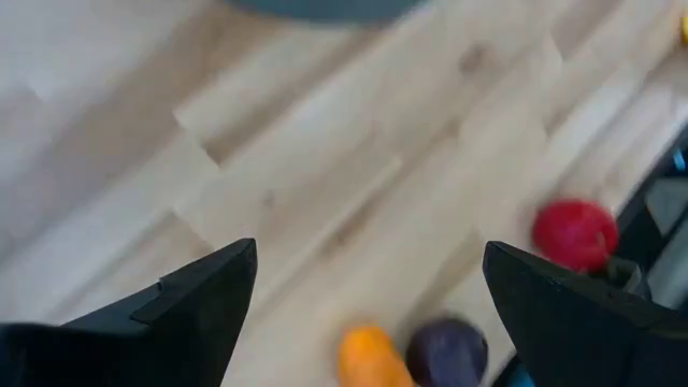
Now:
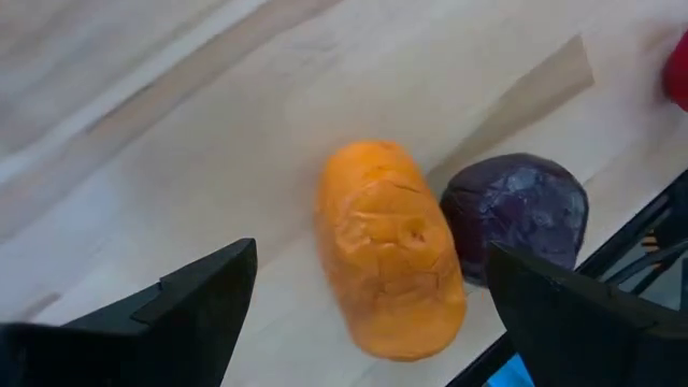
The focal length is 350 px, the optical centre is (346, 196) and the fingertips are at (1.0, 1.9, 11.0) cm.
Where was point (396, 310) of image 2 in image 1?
out of view
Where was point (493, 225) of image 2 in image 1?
[435, 366]
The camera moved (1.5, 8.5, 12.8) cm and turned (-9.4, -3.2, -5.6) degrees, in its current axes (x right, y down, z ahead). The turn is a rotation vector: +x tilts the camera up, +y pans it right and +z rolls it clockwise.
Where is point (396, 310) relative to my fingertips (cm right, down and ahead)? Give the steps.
Match in image 1: out of view, so can't triangulate
Depth ≈ 11.8 cm
Right of the camera = (x − centre x) × depth / focal length = (396 − 346) × 11.8 / 350 = 1.7 cm
Down from the camera = (y − centre y) × depth / focal length = (310 − 196) × 11.8 / 350 = 3.8 cm
Offset = (right, down, depth) − fingertips = (1.7, 3.8, 11.8) − (1.0, 1.9, 11.0) = (0.7, 1.9, 0.8) cm
Would the fingertips close on that exact spot? no
